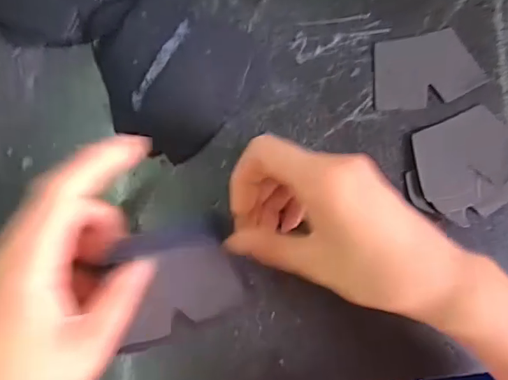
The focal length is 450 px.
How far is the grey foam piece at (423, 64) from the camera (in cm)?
33.7
